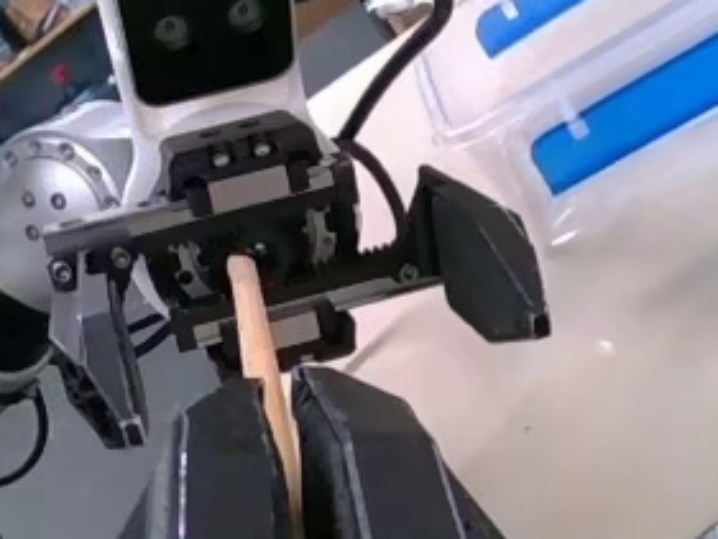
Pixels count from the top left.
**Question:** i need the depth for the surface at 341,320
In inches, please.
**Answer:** 10.1

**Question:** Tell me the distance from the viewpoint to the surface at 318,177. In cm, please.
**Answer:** 24.2

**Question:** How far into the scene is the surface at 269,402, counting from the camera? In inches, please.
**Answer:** 3.7

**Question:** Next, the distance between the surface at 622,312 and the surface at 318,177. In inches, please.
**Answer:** 6.1

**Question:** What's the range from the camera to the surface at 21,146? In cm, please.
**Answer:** 33.1

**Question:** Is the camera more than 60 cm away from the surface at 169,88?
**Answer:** no

